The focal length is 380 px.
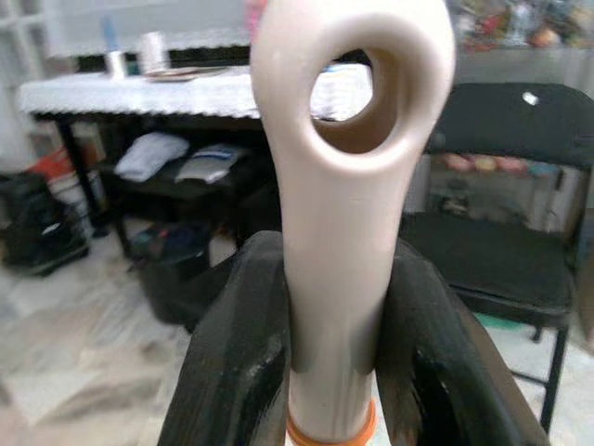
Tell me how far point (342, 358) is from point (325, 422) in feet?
0.072

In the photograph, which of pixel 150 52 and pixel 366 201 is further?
pixel 150 52

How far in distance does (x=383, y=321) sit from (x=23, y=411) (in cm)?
125.1

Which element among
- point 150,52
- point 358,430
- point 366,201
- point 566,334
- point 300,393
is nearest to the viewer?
point 366,201

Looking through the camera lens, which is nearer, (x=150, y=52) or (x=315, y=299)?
(x=315, y=299)

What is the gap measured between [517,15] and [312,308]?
130.7 centimetres

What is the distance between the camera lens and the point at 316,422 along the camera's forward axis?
0.089 meters

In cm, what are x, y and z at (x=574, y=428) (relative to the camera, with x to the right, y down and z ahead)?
(63.8, 47.5, 87.5)

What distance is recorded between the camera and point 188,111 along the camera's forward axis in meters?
1.185

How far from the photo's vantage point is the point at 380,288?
0.239ft

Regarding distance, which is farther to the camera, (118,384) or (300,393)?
(118,384)

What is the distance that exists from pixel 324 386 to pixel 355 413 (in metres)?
0.016

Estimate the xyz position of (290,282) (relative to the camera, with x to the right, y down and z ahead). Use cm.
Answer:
(-0.1, 1.1, 7.2)

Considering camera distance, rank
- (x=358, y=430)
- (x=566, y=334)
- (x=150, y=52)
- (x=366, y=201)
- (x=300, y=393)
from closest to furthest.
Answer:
(x=366, y=201) < (x=300, y=393) < (x=358, y=430) < (x=566, y=334) < (x=150, y=52)

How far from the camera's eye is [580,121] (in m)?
0.842

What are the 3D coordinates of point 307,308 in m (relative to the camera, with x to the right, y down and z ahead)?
(0.002, 0.016, 0.071)

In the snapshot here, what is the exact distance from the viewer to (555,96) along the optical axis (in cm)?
86.1

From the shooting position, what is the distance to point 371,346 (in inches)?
3.14

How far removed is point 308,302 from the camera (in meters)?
0.070

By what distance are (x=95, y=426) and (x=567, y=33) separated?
62.65 inches

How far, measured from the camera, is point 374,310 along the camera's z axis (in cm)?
7.4

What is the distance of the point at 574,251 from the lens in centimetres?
85.9

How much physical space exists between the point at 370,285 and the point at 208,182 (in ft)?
3.699
